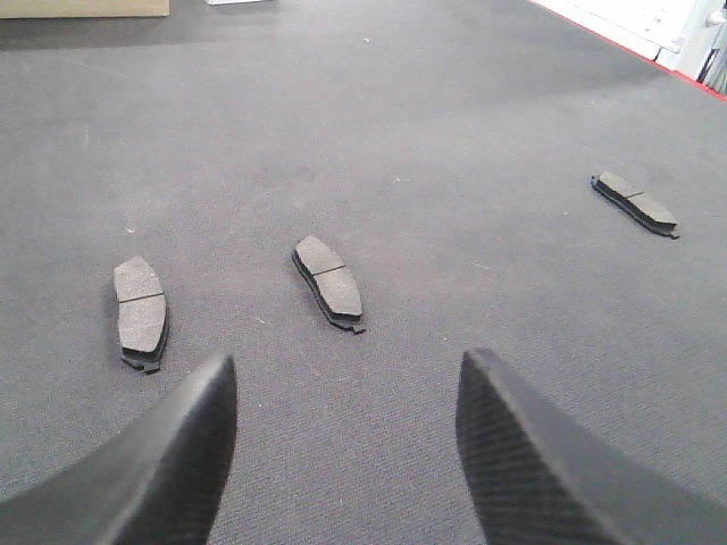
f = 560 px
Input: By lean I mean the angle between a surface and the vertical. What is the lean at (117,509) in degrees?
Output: 56
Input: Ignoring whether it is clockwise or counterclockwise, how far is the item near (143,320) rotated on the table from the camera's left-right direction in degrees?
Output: 68
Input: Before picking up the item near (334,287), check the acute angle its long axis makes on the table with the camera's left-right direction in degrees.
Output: 63
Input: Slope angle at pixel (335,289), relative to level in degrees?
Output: 1
